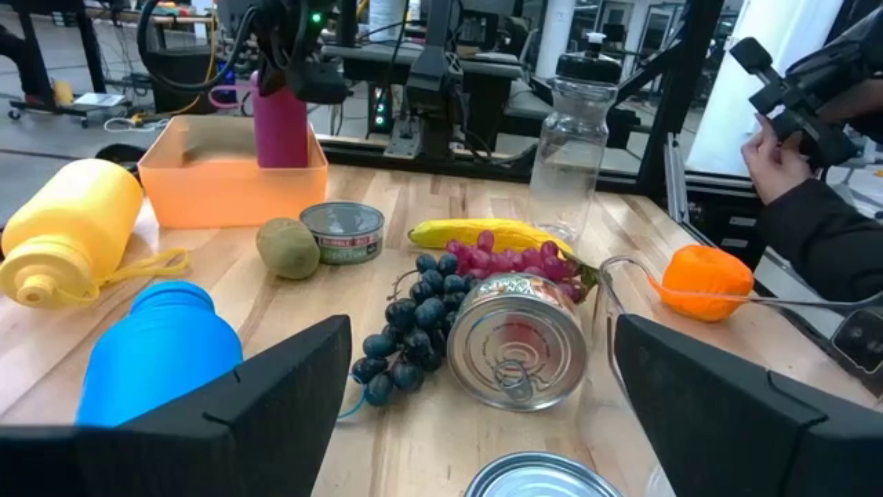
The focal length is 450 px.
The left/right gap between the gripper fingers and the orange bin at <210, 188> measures 25.4 cm left.
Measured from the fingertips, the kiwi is 31.9 cm away.
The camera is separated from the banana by 46.6 cm.
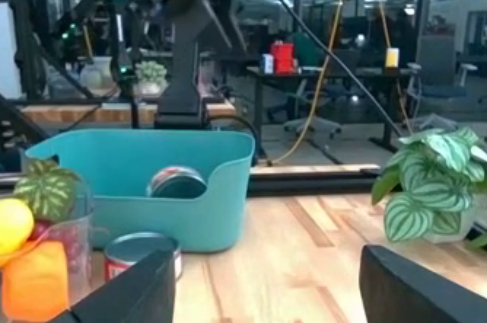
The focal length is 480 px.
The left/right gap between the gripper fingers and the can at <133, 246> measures 12.1 cm left.
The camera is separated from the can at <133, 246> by 53.1 cm.
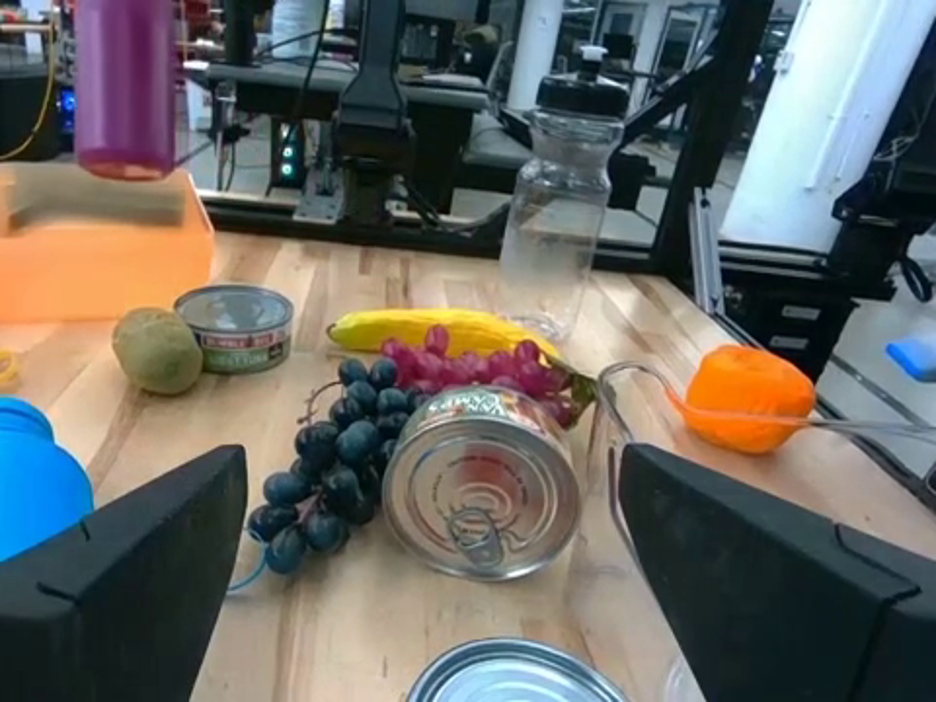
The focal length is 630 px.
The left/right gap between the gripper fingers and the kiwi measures 15.0 cm left.
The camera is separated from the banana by 46.6 cm.
